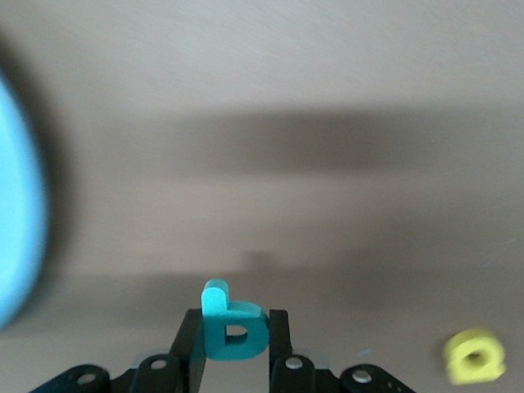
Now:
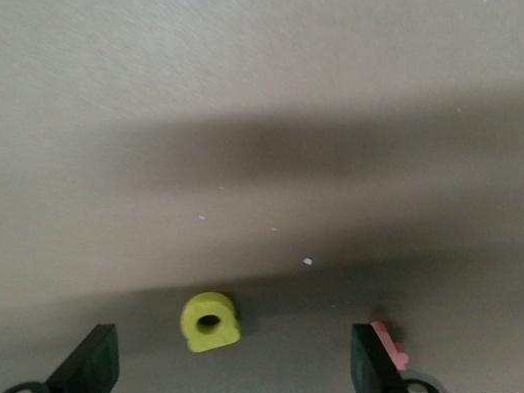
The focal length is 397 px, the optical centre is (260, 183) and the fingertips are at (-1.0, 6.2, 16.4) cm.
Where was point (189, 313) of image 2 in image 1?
[459, 349]
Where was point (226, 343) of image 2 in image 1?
[486, 381]
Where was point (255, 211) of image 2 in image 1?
out of view
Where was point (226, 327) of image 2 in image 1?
[490, 366]
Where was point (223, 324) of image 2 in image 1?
[488, 363]
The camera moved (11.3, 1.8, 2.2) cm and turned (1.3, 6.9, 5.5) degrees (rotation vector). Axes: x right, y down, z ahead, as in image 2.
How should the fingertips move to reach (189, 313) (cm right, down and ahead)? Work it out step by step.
Match in image 1: (459, 349)
Lens distortion: small
Without the rotation = (459, 349) rotated by (-1.3, -6.9, -5.5) degrees = (418, 334)
Shift in x = 418 - 189 = 229 px
Pixels from centre = 418 - 260 = 158 px
Depth = (focal length * move right - pixels from centre * move ahead) / shift = (397 * 11.3 - 158 * 2.2) / 229 = (4486.1 - 347.6) / 229 = 4138.5 / 229 = 18.1 cm
Right of the camera = (x - centre x) * depth / focal length = (189 - 260) * 18.1 / 397 = -3.2 cm
Down from the camera = (y - centre y) * depth / focal length = (313 - 183) * 18.1 / 397 = 5.9 cm
Offset = (right, down, depth) - fingertips = (-3.2, 5.9, 18.1) - (-1.0, 6.2, 16.4) = (-2.2, -0.3, 1.7) cm
Would closing now pinch that exact spot? no
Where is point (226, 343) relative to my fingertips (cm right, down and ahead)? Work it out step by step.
Match in image 1: (486, 381)
Lens distortion: small
Without the rotation = (486, 381) rotated by (-1.3, -6.9, -5.5) degrees = (446, 361)
Shift in x = 446 - 226 = 220 px
Pixels from centre = 446 - 260 = 186 px
Depth = (focal length * move right - pixels from centre * move ahead) / shift = (397 * 11.3 - 186 * 2.2) / 220 = (4486.1 - 409.2) / 220 = 4076.9 / 220 = 18.5 cm
Right of the camera = (x - centre x) * depth / focal length = (226 - 260) * 18.5 / 397 = -1.6 cm
Down from the camera = (y - centre y) * depth / focal length = (343 - 183) * 18.5 / 397 = 7.5 cm
Offset = (right, down, depth) - fingertips = (-1.6, 7.5, 18.5) - (-1.0, 6.2, 16.4) = (-0.6, 1.3, 2.1) cm
Would closing now pinch that exact spot? no
